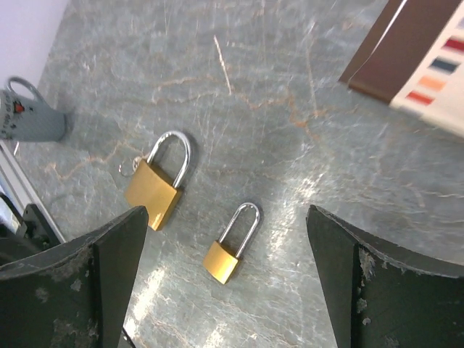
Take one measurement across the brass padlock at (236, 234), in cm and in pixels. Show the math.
Actual size ≈ 7.2 cm
Endpoints: (212, 275), (254, 205)
Apparent size = √((254 - 212)² + (275 - 205)²) = 82 px
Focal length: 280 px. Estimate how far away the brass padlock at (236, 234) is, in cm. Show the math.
Distance = focal length · actual size / apparent size = 280 · 7.2 / 82 = 24.6 cm
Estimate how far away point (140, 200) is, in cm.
30.6
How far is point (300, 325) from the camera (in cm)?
21.8
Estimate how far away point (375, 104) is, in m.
0.20
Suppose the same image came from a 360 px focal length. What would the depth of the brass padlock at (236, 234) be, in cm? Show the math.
Distance = focal length · actual size / apparent size = 360 · 7.2 / 82 = 31.6 cm
